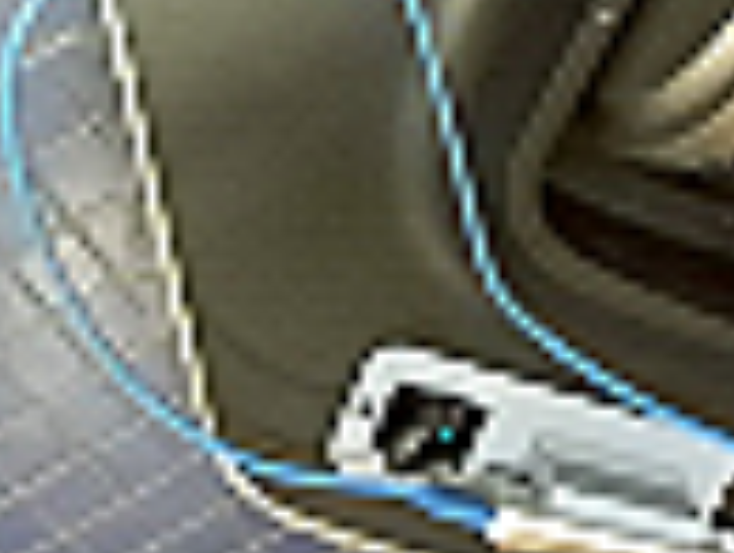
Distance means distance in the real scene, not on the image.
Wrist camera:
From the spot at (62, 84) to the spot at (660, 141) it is 42 centimeters.
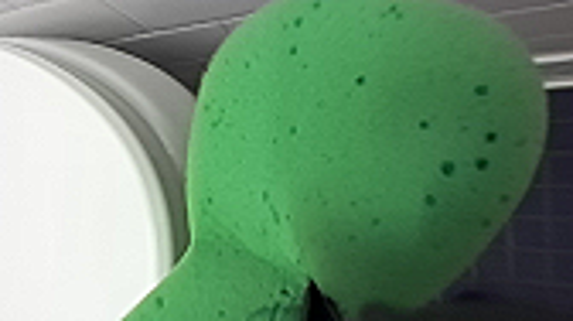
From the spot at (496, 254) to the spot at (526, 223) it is 7 centimeters.
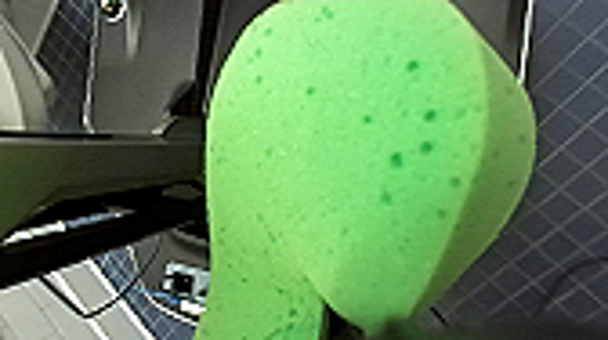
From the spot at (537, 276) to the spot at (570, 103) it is 33 centimeters.
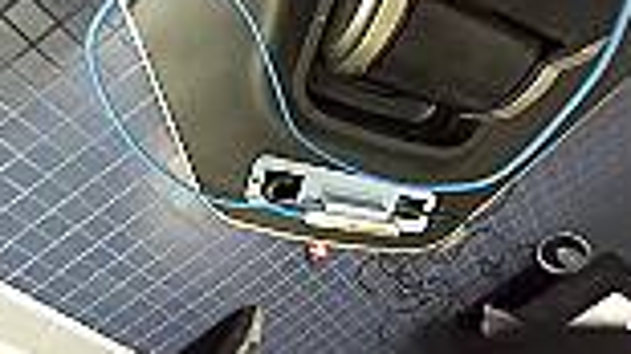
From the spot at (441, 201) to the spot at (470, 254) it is 69 centimeters.
